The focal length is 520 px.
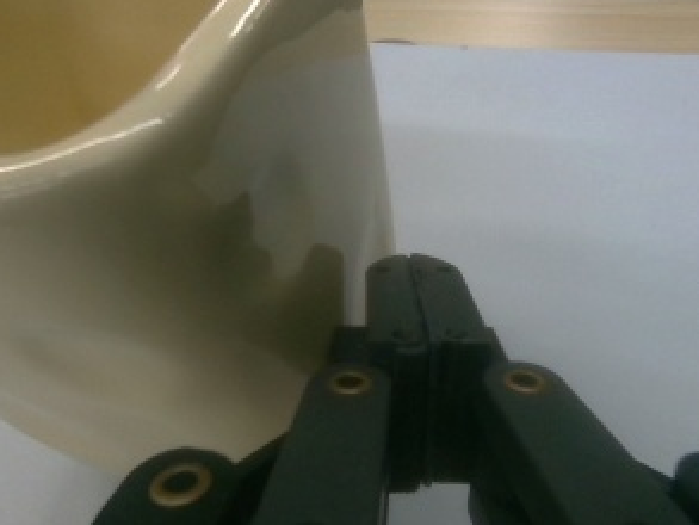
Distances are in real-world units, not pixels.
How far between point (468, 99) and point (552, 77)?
40 millimetres

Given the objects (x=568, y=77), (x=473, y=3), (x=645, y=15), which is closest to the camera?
(x=568, y=77)

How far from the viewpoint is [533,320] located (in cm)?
15.8

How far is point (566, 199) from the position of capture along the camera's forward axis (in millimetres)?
186

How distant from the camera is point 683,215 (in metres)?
0.17

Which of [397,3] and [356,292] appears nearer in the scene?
[356,292]

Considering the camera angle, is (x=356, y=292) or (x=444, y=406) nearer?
(x=444, y=406)

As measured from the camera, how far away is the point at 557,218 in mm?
182

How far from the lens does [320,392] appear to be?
6.8cm

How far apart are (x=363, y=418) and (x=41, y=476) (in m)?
0.13

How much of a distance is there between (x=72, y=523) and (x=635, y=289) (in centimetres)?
17.6

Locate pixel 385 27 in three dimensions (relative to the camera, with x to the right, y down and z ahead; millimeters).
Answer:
(22, -144, 317)

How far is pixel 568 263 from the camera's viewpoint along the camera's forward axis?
0.17m

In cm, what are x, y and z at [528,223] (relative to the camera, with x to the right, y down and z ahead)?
(6.4, -1.4, 18.2)

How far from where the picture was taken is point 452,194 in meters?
0.20

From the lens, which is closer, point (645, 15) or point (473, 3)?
point (645, 15)

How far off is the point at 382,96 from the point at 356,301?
15.0cm

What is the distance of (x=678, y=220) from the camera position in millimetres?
173

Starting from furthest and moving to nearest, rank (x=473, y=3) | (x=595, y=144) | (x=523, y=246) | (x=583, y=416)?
(x=473, y=3)
(x=595, y=144)
(x=523, y=246)
(x=583, y=416)

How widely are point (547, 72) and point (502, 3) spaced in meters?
0.11

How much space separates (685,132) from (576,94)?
47mm

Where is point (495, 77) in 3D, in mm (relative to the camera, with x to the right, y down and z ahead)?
(68, -86, 240)

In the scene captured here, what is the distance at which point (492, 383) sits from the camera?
6.9 cm
